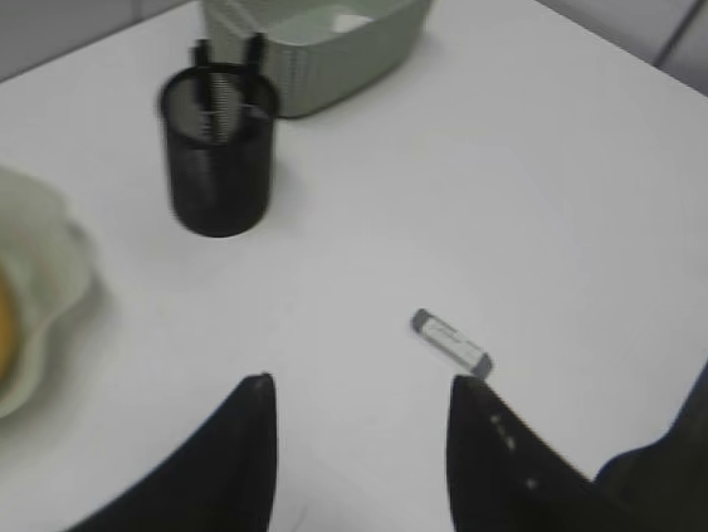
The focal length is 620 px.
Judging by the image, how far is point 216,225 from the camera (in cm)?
45.5

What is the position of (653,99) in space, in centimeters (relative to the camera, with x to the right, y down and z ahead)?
(30.4, -16.9, 63.3)

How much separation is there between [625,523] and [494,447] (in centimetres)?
2.1

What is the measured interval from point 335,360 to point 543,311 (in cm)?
16.4

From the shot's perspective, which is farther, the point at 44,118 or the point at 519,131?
the point at 519,131

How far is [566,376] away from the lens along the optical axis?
43.7 cm

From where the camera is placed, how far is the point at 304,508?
36.3 cm

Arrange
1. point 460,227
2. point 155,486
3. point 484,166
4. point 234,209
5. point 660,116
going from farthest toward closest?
point 660,116, point 484,166, point 460,227, point 234,209, point 155,486

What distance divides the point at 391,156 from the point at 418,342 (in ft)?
0.596

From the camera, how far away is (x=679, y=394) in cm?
44.1

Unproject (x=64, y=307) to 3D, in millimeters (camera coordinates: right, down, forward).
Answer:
(-168, 24, 360)

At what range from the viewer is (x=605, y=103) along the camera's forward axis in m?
0.621

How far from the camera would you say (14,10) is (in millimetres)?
507

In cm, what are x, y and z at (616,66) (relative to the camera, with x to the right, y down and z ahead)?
(27.8, -21.2, 66.0)

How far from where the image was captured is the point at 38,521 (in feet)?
1.119

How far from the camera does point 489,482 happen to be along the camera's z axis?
9.1cm

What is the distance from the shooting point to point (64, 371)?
390 mm

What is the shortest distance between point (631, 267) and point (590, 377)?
0.378 feet

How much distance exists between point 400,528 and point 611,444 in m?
0.154

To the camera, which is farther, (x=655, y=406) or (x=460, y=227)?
(x=460, y=227)

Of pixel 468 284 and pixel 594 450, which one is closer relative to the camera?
pixel 594 450

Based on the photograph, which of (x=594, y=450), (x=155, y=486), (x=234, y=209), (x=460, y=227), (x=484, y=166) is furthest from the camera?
(x=484, y=166)

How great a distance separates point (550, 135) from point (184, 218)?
34.5cm
